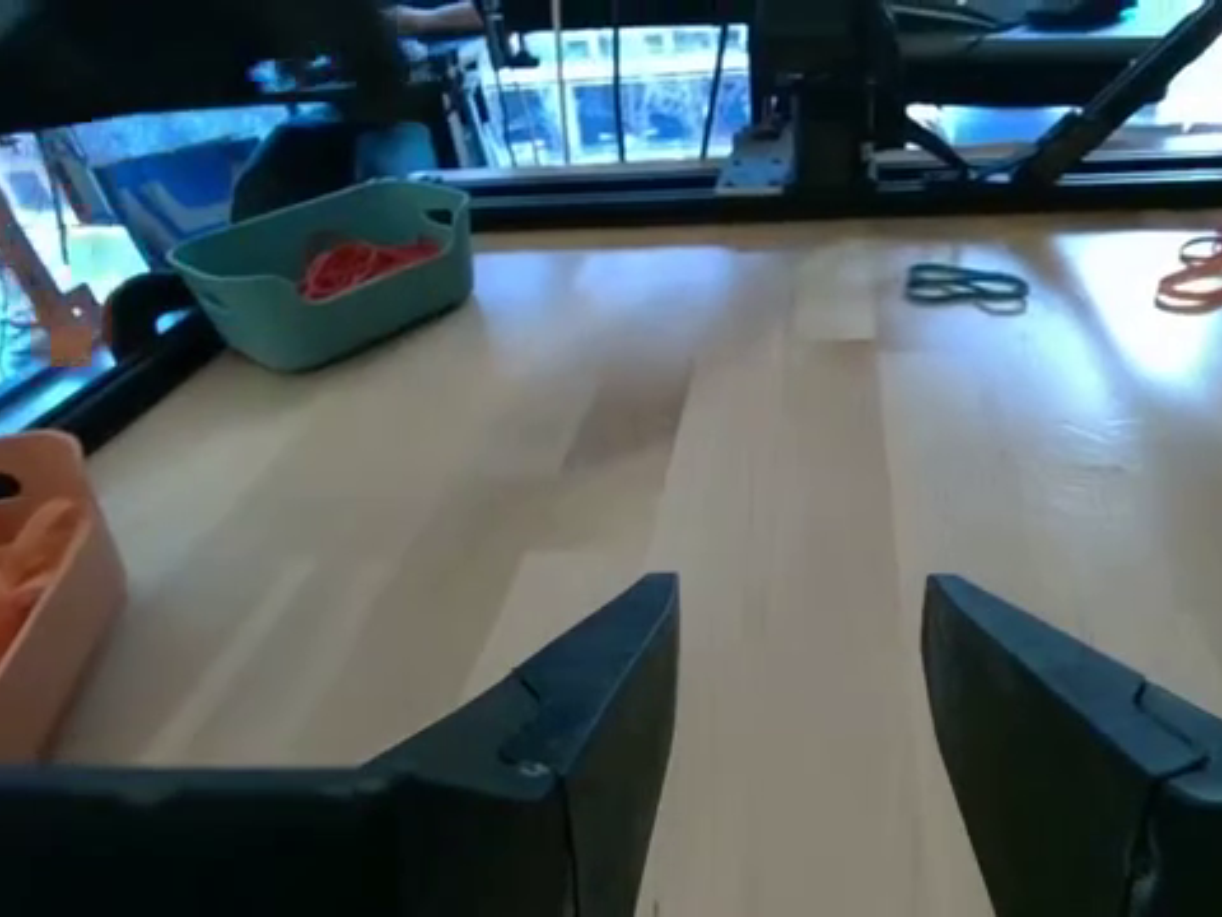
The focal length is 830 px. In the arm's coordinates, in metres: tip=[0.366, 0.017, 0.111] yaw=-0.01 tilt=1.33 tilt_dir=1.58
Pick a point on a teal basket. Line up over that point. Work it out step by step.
Teal basket: pixel (283, 319)
Spot straight below the gripper: below the image
Error right in the image ≈ -0.246 m
Error up in the image ≈ 0.308 m
Image right, in the arm's axes = (cos(yaw), sin(yaw)) = (cos(-0.01), sin(-0.01)) = (1.000, -0.010)
Image up, in the arm's axes = (-sin(yaw), cos(yaw)) = (0.010, 1.000)
Move = error right * image right + error up * image up = -0.246 * (1.000, -0.010) + 0.308 * (0.010, 1.000) = (-0.243, 0.310) m
Goal = tip + move = (0.366, 0.017) + (-0.243, 0.310) = (0.123, 0.327) m
Length of the move = sqrt((-0.243)^2 + 0.310^2) = 0.394 m
Lined up already (within 0.02 m)? 0.394 >= 0.02, so no
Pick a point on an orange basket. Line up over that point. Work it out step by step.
Orange basket: pixel (19, 482)
Spot straight below the gripper: below the image
Error right in the image ≈ -0.271 m
Error up in the image ≈ 0.157 m
Image right, in the arm's axes = (cos(yaw), sin(yaw)) = (cos(-0.01), sin(-0.01)) = (1.000, -0.010)
Image up, in the arm's axes = (-sin(yaw), cos(yaw)) = (0.010, 1.000)
Move = error right * image right + error up * image up = -0.271 * (1.000, -0.010) + 0.157 * (0.010, 1.000) = (-0.269, 0.160) m
Goal = tip + move = (0.366, 0.017) + (-0.269, 0.160) = (0.097, 0.177) m
Length of the move = sqrt((-0.269)^2 + 0.160^2) = 0.313 m
Lined up already (within 0.02 m)? 0.313 >= 0.02, so no
